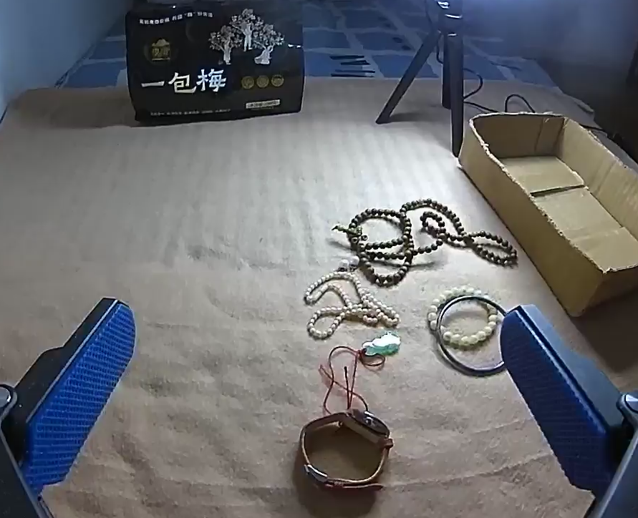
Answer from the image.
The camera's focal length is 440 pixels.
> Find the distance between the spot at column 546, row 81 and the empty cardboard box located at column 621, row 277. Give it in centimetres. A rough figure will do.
62
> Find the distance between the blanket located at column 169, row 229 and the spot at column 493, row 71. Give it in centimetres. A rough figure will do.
70
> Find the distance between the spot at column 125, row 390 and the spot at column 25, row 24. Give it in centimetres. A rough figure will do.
64
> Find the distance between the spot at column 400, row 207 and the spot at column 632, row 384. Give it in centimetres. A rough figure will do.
30
